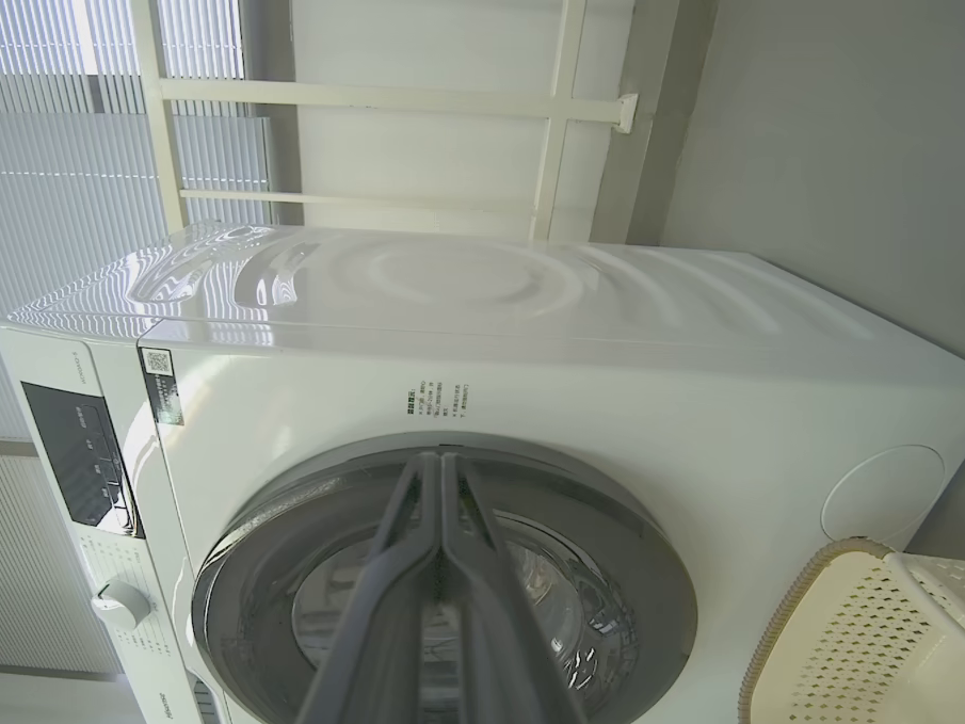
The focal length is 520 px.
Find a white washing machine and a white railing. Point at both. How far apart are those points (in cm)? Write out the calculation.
White washing machine: at (702, 419), depth ≈ 39.6 cm
White railing: at (549, 105), depth ≈ 98.9 cm
Difference across the image ≈ 55.3 cm
Depth difference = 98.9 − 39.6 = 59.3 cm
Straight-line distance = √(difference across the image² + depth difference²) = √(55.3² + 59.3²) = 81.1 cm
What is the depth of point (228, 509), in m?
0.447
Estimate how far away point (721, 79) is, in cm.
82.6
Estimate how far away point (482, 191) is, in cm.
113.1
